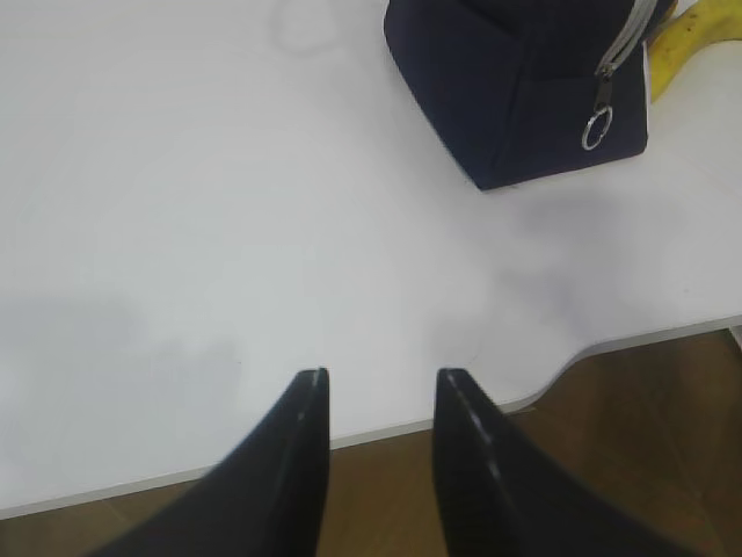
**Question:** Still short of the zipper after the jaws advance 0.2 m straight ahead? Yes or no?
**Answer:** yes

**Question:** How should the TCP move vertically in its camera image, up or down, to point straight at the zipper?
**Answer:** Head up to aim at the zipper.

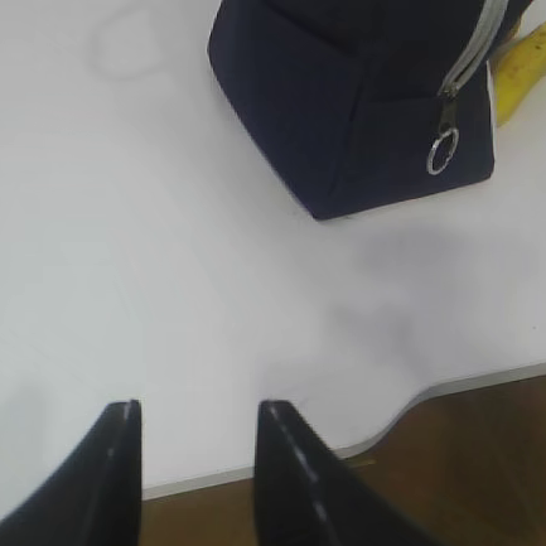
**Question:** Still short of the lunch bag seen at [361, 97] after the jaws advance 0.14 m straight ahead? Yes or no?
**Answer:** yes

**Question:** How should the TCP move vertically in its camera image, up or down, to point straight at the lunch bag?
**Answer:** Head up to aim at the lunch bag.

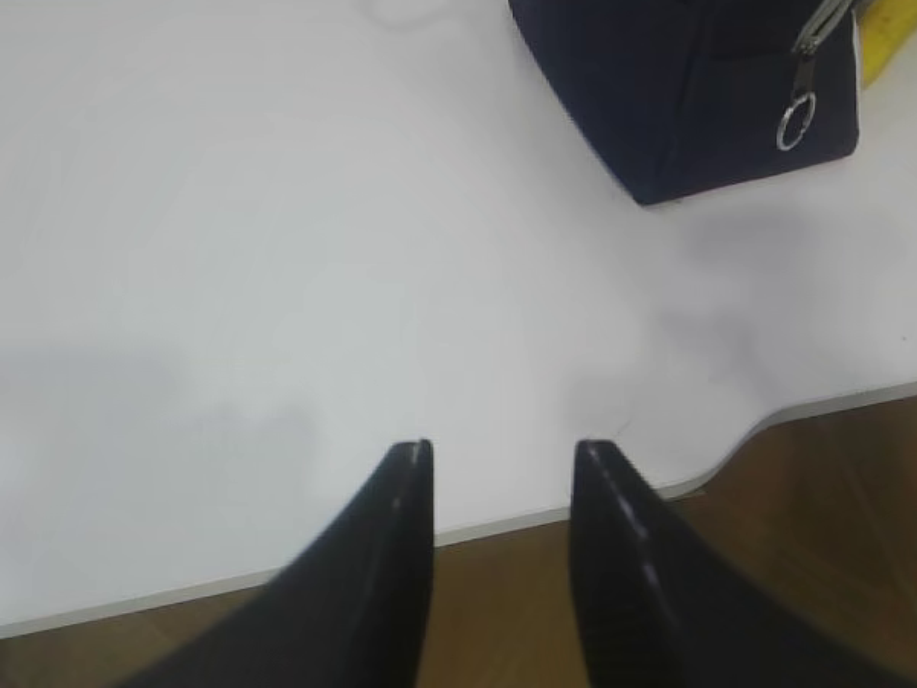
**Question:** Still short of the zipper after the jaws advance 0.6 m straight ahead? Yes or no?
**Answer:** no

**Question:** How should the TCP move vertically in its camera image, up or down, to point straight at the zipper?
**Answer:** Head up to aim at the zipper.

